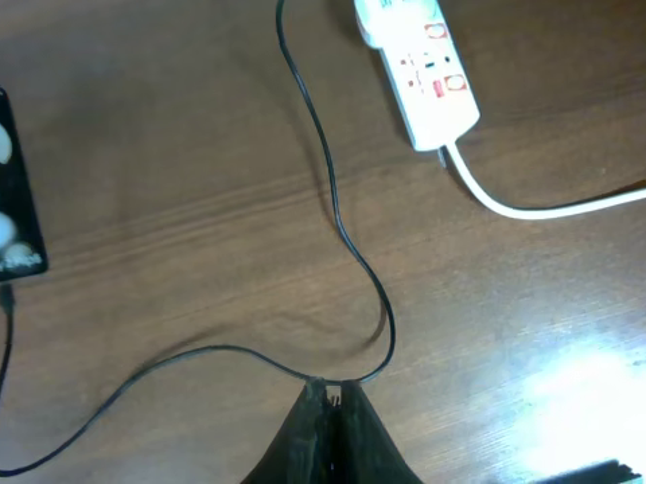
Quick one: depth of the spot at x=116, y=53 in centimeters? Return JSON.
Answer: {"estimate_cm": 45.9}
Estimate the camera's range to the spot at x=598, y=288. (in centimeters) Return JSON.
Answer: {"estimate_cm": 39.4}
At what distance from the camera does the spot at x=2, y=426 appear in centimeters? Return JSON.
Answer: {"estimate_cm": 42.4}
the depth at the spot at x=351, y=69 in centimeters? Return JSON.
Answer: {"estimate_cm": 43.7}
Say how far the spot at x=260, y=97 is from the spot at x=127, y=334. (in centimeters) Return JSON.
Answer: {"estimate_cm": 26.6}
Report the point-to-point distance between the spot at x=351, y=69 and the spot at x=116, y=53. (in centimeters) Return JSON.
Answer: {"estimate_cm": 24.7}
How far off is the spot at x=260, y=97 from whoever took this picture in centimeters? Return JSON.
Answer: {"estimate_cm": 44.1}
